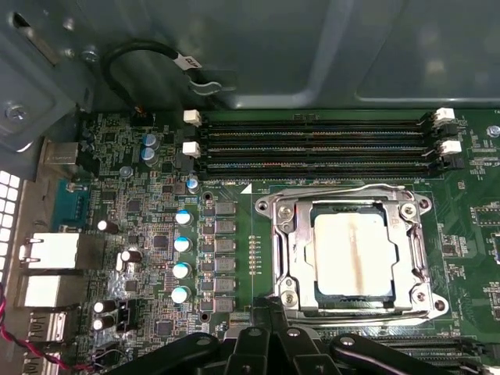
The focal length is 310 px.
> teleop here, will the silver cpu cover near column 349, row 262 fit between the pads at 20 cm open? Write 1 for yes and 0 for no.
1
